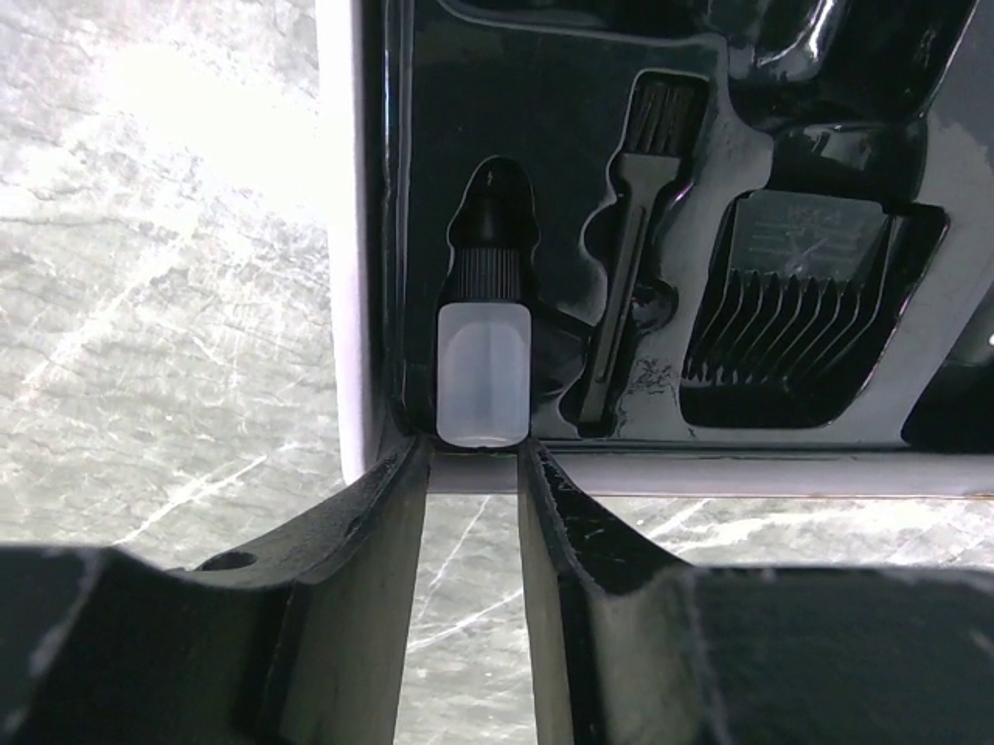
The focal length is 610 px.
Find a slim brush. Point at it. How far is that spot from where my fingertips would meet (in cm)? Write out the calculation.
Where the fingertips would meet: at (470, 448), depth ≈ 14.9 cm
Slim brush: at (668, 107), depth ≈ 12.8 cm
Forward = object depth - fingertip depth = 12.8 - 14.9 = -2.1 cm
Right of the fingertips ≈ 4.3 cm
Down from the fingertips ≈ -7.5 cm
Straight-line distance = √(forward² + right² + down²) = √((-2.1)² + 4.3² + (-7.5)²) = 8.9 cm
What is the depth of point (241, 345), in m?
0.193
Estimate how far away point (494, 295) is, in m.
0.142
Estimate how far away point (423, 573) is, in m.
0.263
